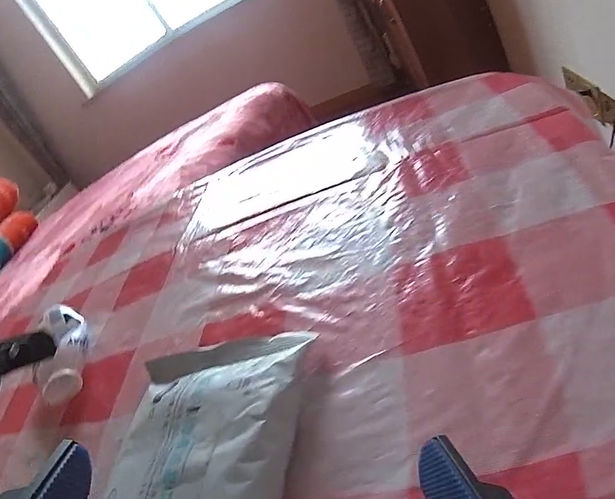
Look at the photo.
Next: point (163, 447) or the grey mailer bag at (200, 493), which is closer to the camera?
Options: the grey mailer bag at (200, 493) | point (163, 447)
the grey mailer bag at (200, 493)
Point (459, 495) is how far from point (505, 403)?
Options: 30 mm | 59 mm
59 mm
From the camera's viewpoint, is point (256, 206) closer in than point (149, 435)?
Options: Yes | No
No
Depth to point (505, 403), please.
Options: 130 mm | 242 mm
130 mm
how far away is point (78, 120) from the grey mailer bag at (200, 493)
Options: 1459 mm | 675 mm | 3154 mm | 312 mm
3154 mm
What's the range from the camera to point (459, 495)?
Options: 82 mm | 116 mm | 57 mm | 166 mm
82 mm
